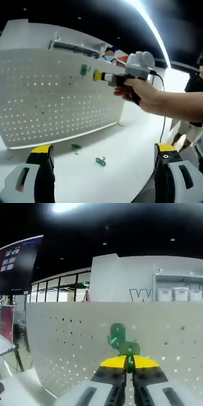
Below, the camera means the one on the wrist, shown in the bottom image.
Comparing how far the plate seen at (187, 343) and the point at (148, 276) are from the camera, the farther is the point at (148, 276).
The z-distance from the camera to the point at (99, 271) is 289cm.
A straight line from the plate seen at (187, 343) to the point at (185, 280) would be 246cm long.
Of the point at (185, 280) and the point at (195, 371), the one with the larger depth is the point at (185, 280).
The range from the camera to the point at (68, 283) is 428cm.
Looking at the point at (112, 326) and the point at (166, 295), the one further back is the point at (166, 295).
